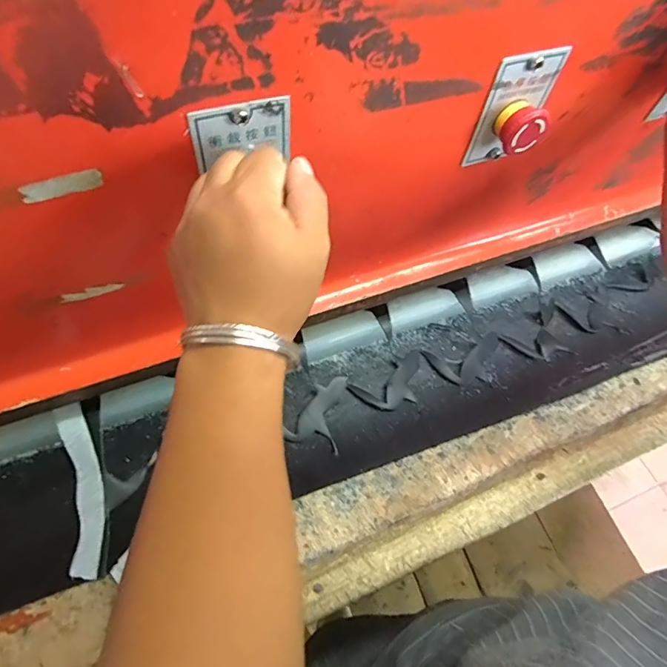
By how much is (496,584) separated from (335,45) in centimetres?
132.1

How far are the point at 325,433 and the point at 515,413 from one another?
0.684ft

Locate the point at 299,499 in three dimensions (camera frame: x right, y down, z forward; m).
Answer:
(-0.032, 0.158, 0.431)

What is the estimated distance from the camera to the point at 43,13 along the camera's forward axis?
0.620ft

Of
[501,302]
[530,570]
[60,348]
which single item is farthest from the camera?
[530,570]

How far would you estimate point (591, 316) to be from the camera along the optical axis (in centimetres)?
58.5

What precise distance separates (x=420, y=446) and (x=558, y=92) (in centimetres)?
34.4

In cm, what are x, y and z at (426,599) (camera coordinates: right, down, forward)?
(23.7, 67.9, 115.7)

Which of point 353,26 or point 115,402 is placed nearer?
point 353,26

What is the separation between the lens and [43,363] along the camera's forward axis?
38.1 cm

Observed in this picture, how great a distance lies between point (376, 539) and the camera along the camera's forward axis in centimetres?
39.5

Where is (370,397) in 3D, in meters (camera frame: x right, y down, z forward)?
(0.040, 0.070, 0.499)

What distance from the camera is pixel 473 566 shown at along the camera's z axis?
48.16 inches

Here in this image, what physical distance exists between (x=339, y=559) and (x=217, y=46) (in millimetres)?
372

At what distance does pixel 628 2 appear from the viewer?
1.045 feet

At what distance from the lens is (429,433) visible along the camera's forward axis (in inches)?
18.97

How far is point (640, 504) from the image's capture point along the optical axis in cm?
144.7

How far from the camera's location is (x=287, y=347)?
24.0cm

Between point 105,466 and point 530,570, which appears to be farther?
point 530,570

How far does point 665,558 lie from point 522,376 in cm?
129.6

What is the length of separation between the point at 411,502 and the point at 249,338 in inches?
11.45

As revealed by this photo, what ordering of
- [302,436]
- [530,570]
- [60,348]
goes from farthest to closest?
1. [530,570]
2. [302,436]
3. [60,348]

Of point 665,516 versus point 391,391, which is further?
point 665,516
